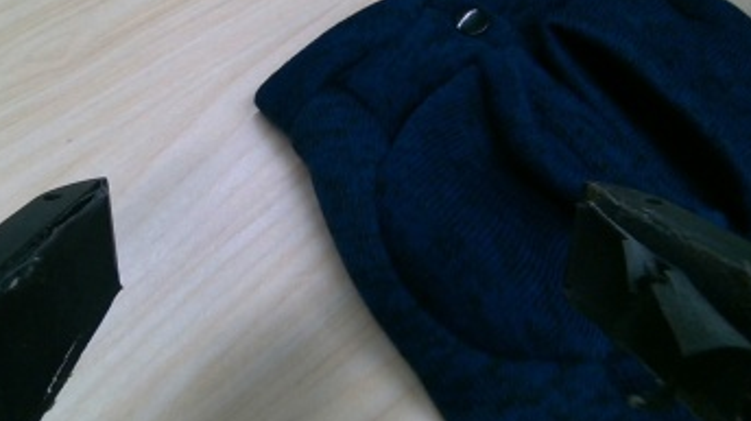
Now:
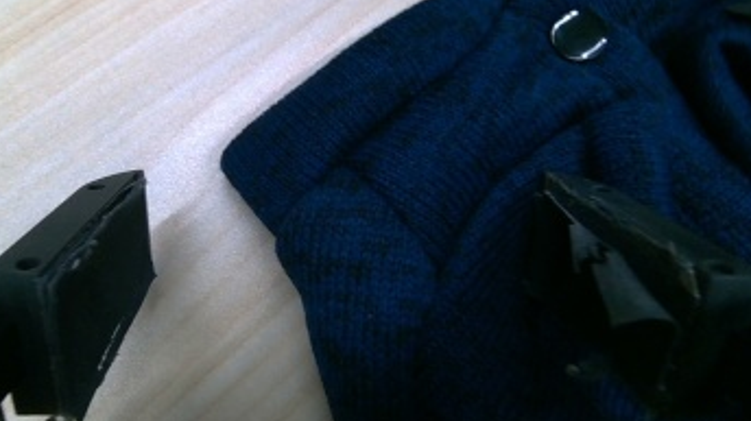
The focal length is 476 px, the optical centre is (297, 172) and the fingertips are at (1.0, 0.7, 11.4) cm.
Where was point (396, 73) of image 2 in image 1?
[360, 36]
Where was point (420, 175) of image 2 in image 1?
[374, 83]
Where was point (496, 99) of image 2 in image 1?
[419, 47]
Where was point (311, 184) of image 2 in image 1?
[312, 94]
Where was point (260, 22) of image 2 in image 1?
[274, 28]
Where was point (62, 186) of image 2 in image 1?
[150, 119]
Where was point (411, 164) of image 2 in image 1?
[369, 78]
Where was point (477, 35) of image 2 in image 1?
[408, 19]
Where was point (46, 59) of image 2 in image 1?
[138, 48]
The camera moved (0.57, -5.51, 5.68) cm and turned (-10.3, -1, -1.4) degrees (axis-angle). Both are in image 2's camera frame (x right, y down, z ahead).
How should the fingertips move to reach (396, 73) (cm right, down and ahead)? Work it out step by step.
Same point in image 1: (360, 36)
Lens distortion: small
Without the rotation = (360, 36) rotated by (10.3, 1, 1.4) degrees = (378, -61)
Parallax in y = -61 − 73 = -134 px
Pixels from centre = -61 − 172 = -233 px
Depth = (focal length × move down − pixels from centre × move ahead) ÷ parallax = (476 × (-5.51) − (-233) × 5.68) ÷ (-134) = (-2622.76 − (-1323.44)) ÷ (-134) = -1299.32 ÷ (-134) = 9.7 cm
Right of the camera = (x − centre x) × depth ÷ focal length = (396 − 297) × 9.7 ÷ 476 = 2.0 cm
Down from the camera = (y − centre y) × depth ÷ focal length = (73 − 172) × 9.7 ÷ 476 = -2.0 cm
From the fingertips = (right, down, depth) − fingertips = (2.0, -2.0, 9.7) − (1.0, 0.7, 11.4) = (1.0, -2.7, -1.7) cm
Between the fingers? no
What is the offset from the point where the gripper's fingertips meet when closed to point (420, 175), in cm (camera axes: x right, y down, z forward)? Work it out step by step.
Same point in image 1: (374, 83)
Lens distortion: small
Without the rotation = (374, 83) rotated by (10.3, 1, 1.4) degrees = (390, -8)
Parallax in y = -8 − 175 = -183 px
Pixels from centre = -8 − 172 = -180 px
Depth = (focal length × move down − pixels from centre × move ahead) ÷ parallax = (476 × (-5.51) − (-180) × 5.68) ÷ (-183) = (-2622.76 − (-1022.4)) ÷ (-183) = -1600.36 ÷ (-183) = 8.7 cm
Right of the camera = (x − centre x) × depth ÷ focal length = (420 − 297) × 8.7 ÷ 476 = 2.2 cm
Down from the camera = (y − centre y) × depth ÷ focal length = (175 − 172) × 8.7 ÷ 476 = 0.1 cm
From the fingertips = (right, down, depth) − fingertips = (2.2, 0.1, 8.7) − (1.0, 0.7, 11.4) = (1.2, -0.6, -2.7) cm
Between the fingers? maybe
